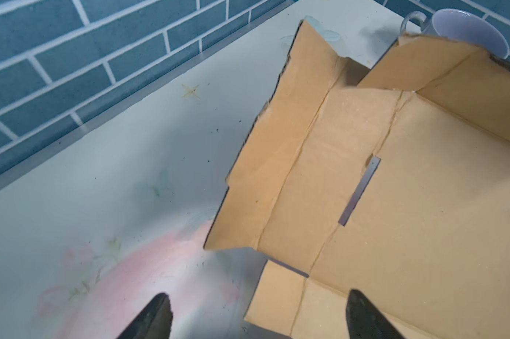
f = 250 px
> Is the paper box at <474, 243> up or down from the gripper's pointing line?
down
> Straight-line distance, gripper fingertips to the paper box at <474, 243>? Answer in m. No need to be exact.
0.21
